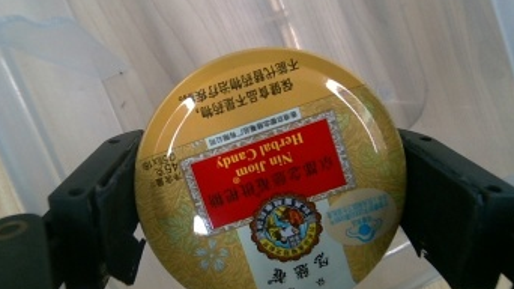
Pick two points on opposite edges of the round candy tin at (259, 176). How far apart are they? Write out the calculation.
Real span ≈ 6.6 cm
Edges: (136, 176), (405, 176)
Apparent span = 405 − 136 = 269 px
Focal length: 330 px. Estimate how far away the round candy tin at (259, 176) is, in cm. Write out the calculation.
Distance from the camera = focal length × real span / apparent span = 330 × 6.6 / 269 = 8.1 cm
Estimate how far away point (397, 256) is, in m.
0.20
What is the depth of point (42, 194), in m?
0.17
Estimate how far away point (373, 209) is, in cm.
7.9
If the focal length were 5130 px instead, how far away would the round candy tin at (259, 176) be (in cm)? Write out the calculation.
Distance from the camera = focal length × real span / apparent span = 5130 × 6.6 / 269 = 125.9 cm
